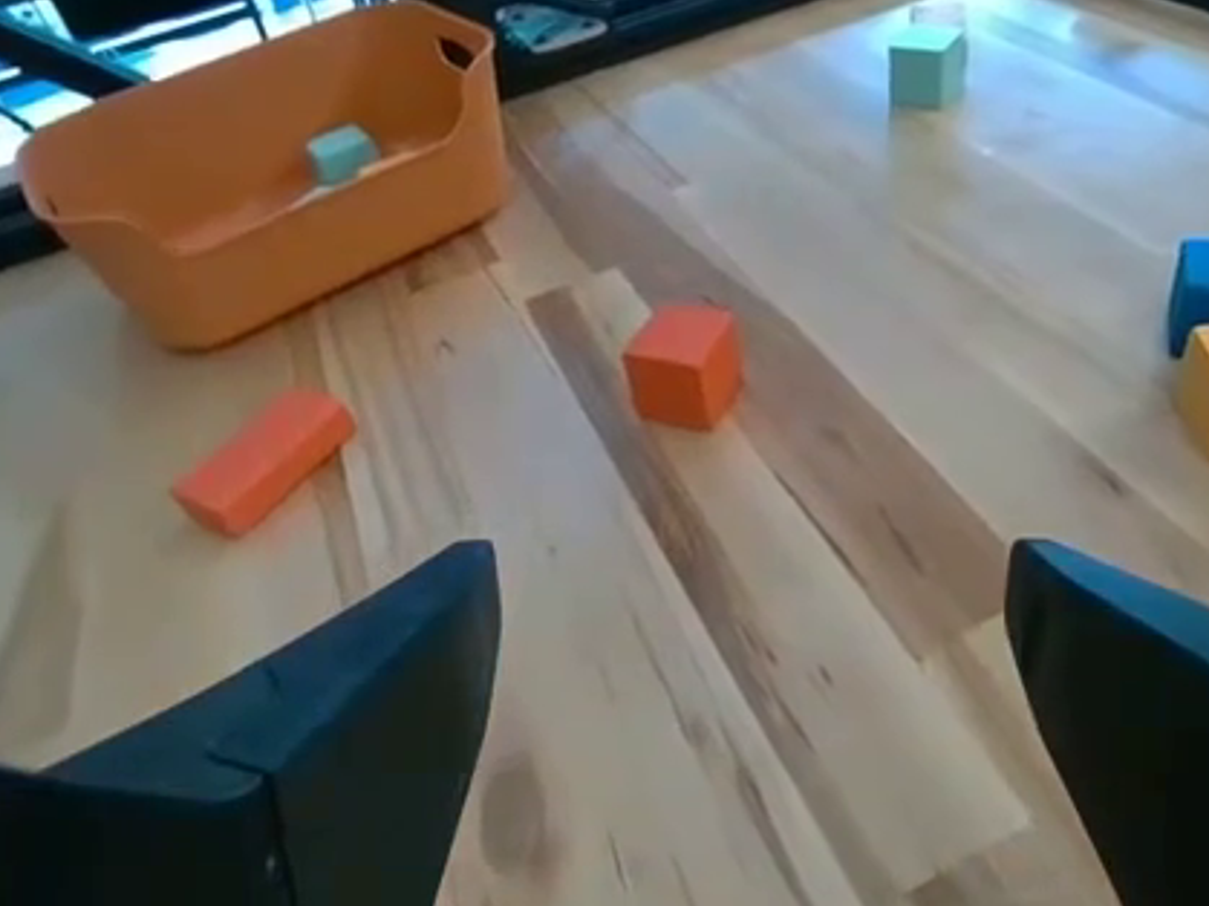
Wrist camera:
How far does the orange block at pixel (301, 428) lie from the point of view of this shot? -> 34 cm, roughly.
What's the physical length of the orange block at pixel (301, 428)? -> It comes to about 6 cm.
